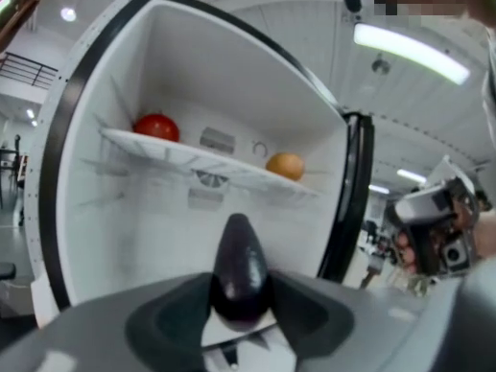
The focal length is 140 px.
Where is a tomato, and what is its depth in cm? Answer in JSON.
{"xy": [156, 127], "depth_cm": 20.1}
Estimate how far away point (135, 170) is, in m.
0.247
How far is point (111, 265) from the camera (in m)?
0.176
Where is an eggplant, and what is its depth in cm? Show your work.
Location: (241, 267)
Edge pixels: (213, 269), (267, 269)
Size in pixels = 267 - 213 = 54 px
Actual size ~ 3.8 cm
Distance = focal length * actual size / size in pixels = 140 * 3.8 / 54 = 9.9 cm
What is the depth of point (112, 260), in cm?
18.2
